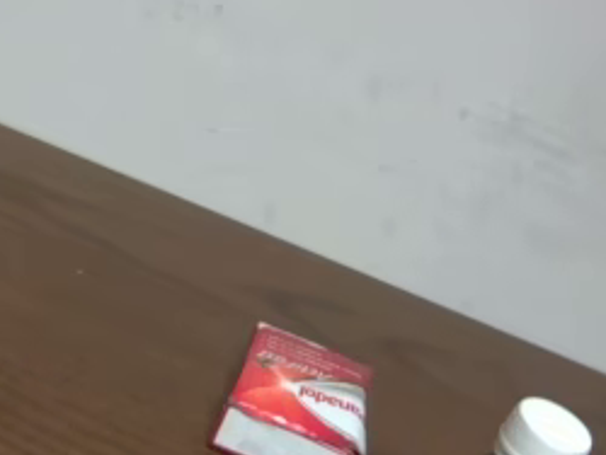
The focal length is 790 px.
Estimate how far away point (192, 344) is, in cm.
45.4
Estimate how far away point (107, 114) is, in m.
0.595
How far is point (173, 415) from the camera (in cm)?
39.6
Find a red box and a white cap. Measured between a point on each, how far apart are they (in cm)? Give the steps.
Red box: pixel (296, 417), depth ≈ 37.0 cm
White cap: pixel (544, 434), depth ≈ 27.7 cm
Difference in the image plane ≈ 8.0 cm
Depth difference = 37.0 − 27.7 = 9.3 cm
Distance = √(difference in the image plane² + depth difference²) = √(8.0² + 9.3²) = 12.3 cm
